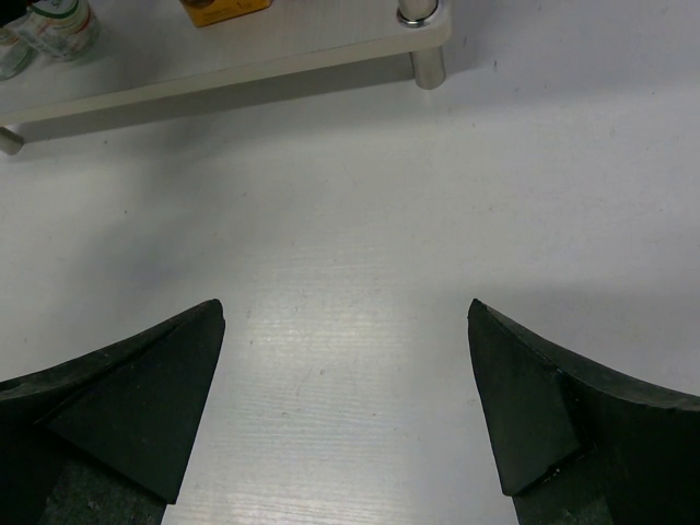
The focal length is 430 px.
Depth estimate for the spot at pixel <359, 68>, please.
370mm.
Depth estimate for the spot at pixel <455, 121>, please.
328mm.
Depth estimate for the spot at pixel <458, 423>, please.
261mm.
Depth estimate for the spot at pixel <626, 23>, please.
314mm.
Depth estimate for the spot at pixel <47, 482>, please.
69mm.
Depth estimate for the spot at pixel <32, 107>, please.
376mm.
